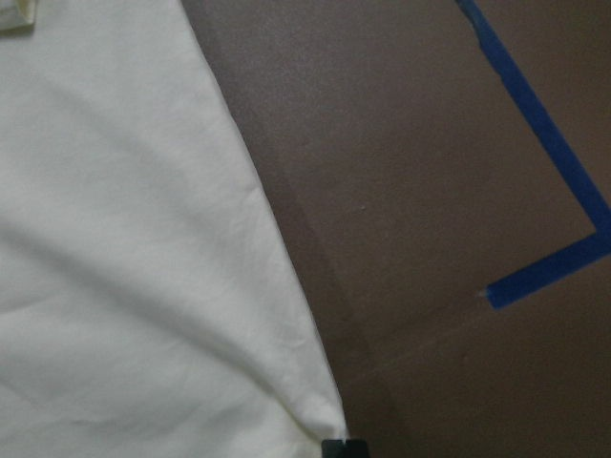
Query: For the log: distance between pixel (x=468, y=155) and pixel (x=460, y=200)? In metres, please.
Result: The distance is about 0.021 m.
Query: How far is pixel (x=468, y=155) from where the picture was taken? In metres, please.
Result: Approximately 0.192 m.
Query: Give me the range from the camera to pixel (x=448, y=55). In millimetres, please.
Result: It's roughly 203 mm from the lens.
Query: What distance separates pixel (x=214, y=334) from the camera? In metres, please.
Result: It's roughly 0.168 m from the lens.
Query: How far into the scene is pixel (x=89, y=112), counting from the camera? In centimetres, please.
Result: Approximately 20.0 cm.
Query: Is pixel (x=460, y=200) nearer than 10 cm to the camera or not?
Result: No
